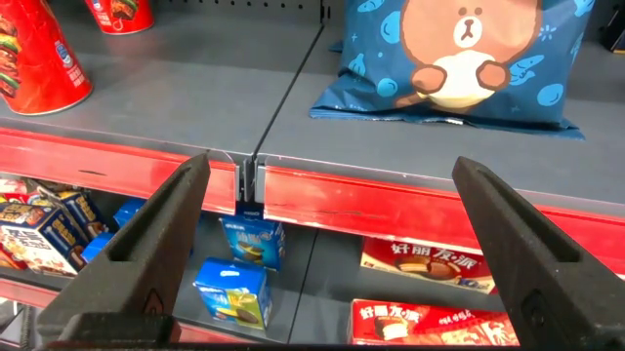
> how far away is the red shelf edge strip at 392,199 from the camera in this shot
Approximately 230 millimetres
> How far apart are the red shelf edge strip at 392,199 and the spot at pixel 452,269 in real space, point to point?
Approximately 412 millimetres
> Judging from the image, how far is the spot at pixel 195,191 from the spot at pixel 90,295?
Approximately 47 millimetres
